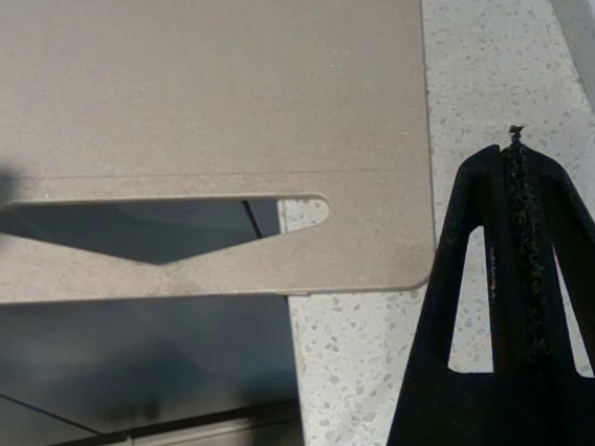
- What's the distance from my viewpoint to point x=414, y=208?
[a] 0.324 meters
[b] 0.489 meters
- a
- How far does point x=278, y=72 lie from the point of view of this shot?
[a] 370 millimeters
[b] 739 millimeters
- a
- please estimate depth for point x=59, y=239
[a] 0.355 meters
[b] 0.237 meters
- a
